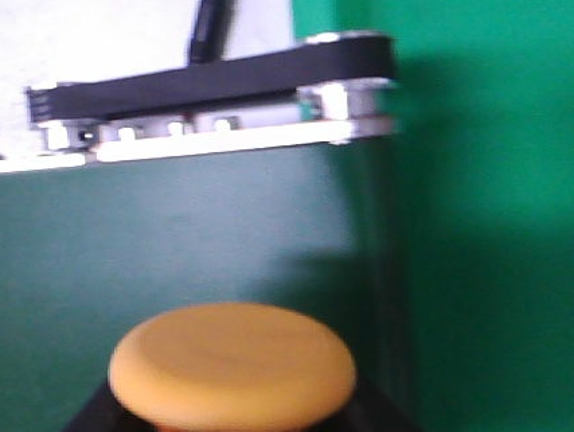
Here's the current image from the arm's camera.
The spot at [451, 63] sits 219 mm from the camera.
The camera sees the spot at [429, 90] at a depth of 220 mm.
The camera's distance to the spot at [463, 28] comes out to 218 mm.
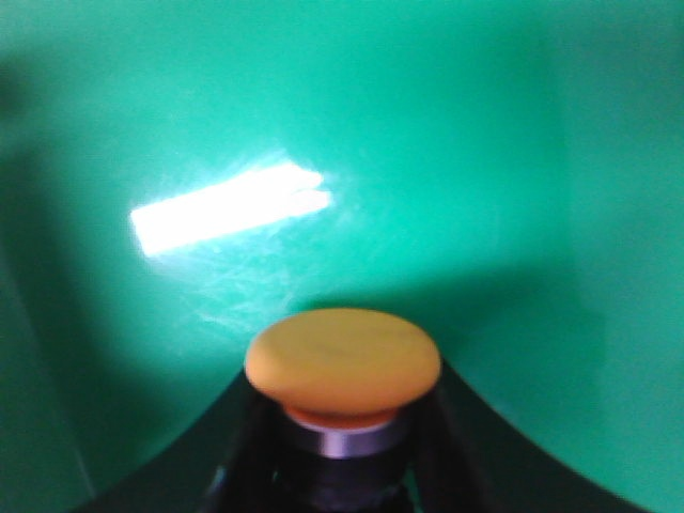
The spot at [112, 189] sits 118 mm from the camera.
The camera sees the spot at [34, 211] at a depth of 119 mm.
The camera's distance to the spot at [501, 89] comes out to 109 mm.
